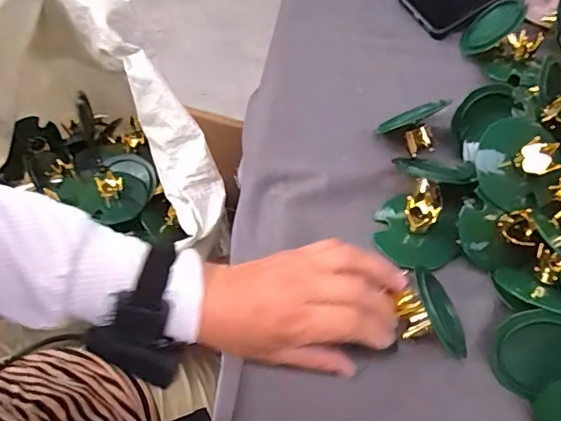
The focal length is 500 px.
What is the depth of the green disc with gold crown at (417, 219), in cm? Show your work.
Opposite edges: (424, 178), (424, 270)
True size ≈ 8.1 cm
Apparent size = 270 - 178 = 92 px
Distance from the camera = focal length * true size / apparent size = 500 * 8.1 / 92 = 44.0 cm
